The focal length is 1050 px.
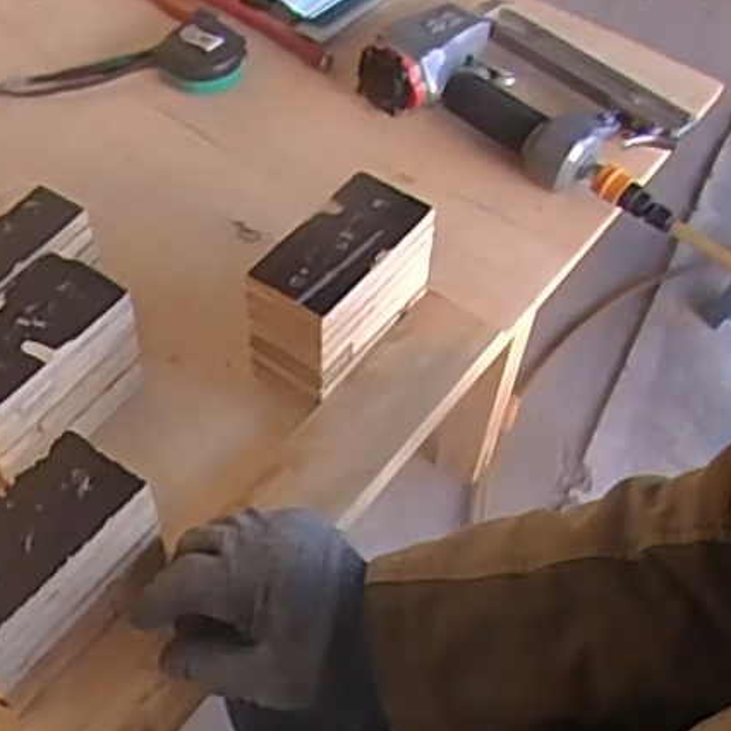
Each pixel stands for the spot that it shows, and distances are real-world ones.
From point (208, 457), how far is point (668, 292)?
1057mm

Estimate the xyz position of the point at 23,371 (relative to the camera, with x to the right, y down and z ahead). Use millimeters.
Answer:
(-191, 3, 578)

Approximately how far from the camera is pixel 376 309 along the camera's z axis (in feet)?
2.19

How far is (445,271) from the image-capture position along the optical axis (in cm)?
75.5

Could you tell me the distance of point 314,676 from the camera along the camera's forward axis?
51.2 centimetres

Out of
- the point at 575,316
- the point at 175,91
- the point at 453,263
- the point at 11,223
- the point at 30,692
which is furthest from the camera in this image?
the point at 575,316

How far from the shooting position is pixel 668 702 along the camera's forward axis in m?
0.49

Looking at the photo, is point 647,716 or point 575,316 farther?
point 575,316

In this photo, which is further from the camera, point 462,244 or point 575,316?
point 575,316

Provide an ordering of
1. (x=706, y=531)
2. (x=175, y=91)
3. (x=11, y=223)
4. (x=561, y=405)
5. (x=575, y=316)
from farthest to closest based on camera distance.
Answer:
(x=575, y=316) → (x=561, y=405) → (x=175, y=91) → (x=11, y=223) → (x=706, y=531)

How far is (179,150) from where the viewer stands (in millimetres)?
816

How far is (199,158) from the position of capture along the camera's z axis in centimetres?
81.4

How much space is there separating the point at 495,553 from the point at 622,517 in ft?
0.21

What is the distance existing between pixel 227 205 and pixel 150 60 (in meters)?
0.16

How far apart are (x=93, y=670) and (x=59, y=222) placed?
271 mm

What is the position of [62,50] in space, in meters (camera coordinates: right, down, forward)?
(-0.254, -0.264, 0.873)

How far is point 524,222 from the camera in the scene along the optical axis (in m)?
0.81

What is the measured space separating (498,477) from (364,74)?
27.93 inches

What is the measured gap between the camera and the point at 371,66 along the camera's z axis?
83.9 centimetres

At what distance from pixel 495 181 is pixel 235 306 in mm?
237

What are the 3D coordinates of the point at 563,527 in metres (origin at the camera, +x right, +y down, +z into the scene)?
(0.099, 0.081, 0.526)

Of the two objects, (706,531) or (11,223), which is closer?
(706,531)

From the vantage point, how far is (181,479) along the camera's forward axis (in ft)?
2.12
